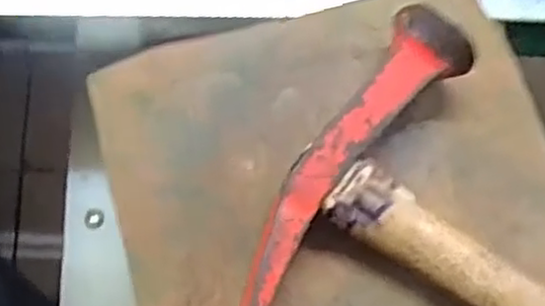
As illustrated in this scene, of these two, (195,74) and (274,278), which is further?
(195,74)

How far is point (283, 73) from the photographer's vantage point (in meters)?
0.317

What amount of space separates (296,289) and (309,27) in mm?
120

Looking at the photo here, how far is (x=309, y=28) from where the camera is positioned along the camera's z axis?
0.332m

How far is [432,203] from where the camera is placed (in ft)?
1.001

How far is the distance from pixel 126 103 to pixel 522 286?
0.171 metres

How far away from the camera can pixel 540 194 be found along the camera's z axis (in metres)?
0.316

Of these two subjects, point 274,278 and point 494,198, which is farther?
point 494,198

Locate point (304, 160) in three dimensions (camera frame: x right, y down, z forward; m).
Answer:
(0.011, 0.003, 0.276)

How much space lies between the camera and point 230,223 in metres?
0.288

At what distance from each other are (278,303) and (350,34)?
0.407 feet

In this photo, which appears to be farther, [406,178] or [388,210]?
[406,178]

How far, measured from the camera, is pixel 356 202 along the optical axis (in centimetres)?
27.6

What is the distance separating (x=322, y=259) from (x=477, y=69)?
0.108m

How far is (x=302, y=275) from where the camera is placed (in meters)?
0.291

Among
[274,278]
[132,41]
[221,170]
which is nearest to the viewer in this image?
[274,278]

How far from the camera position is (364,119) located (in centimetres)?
28.3

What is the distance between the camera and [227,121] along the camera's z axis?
30.4cm

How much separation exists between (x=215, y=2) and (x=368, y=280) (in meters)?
0.176

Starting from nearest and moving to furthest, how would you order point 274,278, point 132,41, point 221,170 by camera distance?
point 274,278 < point 221,170 < point 132,41

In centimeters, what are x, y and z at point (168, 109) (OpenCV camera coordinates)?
(-4.5, -1.9, 30.0)

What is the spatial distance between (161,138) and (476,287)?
134 millimetres

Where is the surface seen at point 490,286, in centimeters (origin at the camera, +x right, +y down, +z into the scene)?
(7.9, 5.0, 27.9)
